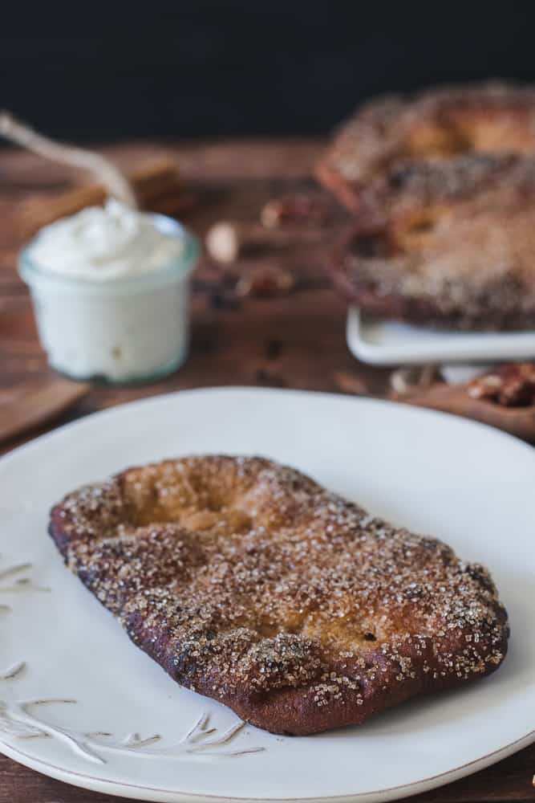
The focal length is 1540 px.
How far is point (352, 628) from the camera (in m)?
0.507
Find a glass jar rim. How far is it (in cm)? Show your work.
Position in the image: (119, 282)
Endpoints: (23, 280), (198, 256)
Size in pixels = sqrt((198 - 23)^2 + (280 - 256)^2) = 177 px
True size: about 7.9 cm
Distance from the camera = focal length * true size / size in pixels = 1540 * 7.9 / 177 = 68.7 cm
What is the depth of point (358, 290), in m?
0.707
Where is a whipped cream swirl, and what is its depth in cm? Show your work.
Position in the image: (103, 243)
Endpoints: (31, 246), (180, 240)
Size in pixels = sqrt((180 - 31)^2 + (246 - 240)^2) = 149 px
True size: about 6.6 cm
Distance from the camera = focal length * true size / size in pixels = 1540 * 6.6 / 149 = 68.2 cm
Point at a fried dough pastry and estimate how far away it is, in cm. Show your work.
Position in the image: (277, 591)
Endpoints: (53, 520), (499, 662)
Size in pixels = sqrt((499 - 53)^2 + (662 - 520)^2) = 468 px
True size: about 15.7 cm
Distance from the camera = focal length * true size / size in pixels = 1540 * 15.7 / 468 = 51.7 cm
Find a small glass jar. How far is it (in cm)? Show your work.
Position in the image: (115, 317)
Endpoints: (38, 332), (188, 303)
Size in pixels = sqrt((188 - 38)^2 + (332 - 303)^2) = 153 px
True size: about 6.9 cm
Distance from the camera = focal length * true size / size in pixels = 1540 * 6.9 / 153 = 69.5 cm
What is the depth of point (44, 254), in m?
0.691
